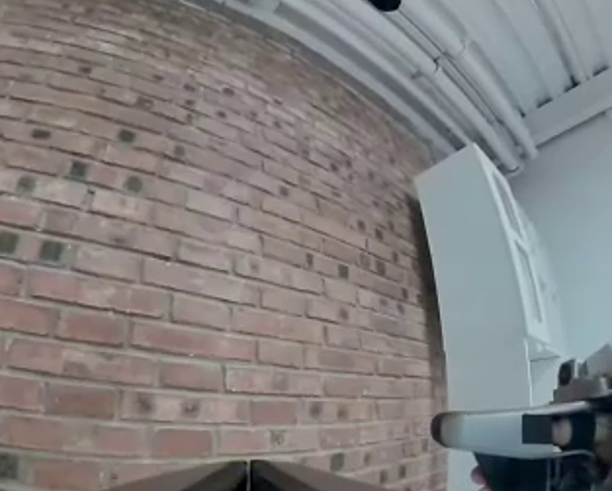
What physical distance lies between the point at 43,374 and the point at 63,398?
5.0 centimetres

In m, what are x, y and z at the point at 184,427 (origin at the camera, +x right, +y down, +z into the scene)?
(-0.203, 0.310, 0.412)

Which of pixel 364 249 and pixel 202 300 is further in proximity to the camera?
pixel 364 249

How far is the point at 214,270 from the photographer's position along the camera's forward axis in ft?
1.916

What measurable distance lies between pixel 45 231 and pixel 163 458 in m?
0.456

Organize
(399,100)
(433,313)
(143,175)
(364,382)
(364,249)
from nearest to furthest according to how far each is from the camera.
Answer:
(143,175) < (364,382) < (364,249) < (433,313) < (399,100)

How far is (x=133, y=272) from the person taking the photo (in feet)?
1.562

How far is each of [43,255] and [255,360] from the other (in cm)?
44.8

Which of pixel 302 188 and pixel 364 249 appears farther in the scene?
pixel 364 249

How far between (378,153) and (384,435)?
3.539 ft

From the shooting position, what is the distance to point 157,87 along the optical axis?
708mm

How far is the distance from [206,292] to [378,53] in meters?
1.497

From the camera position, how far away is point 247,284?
0.620 metres

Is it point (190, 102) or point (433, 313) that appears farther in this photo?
point (433, 313)

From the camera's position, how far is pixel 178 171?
634 mm

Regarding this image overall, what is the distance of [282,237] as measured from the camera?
74.2 cm

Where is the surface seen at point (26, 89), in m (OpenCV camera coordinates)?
(-0.599, -0.406, 0.481)

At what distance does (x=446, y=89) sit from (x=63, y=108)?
174.7 centimetres

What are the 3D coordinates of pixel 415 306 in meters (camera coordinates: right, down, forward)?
(0.388, 0.199, 1.020)

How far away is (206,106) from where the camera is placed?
30.74 inches

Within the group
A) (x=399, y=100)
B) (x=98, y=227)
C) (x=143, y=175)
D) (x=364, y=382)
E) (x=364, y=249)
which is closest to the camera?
(x=98, y=227)

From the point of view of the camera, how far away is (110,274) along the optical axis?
448 millimetres

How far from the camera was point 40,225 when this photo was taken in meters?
0.401
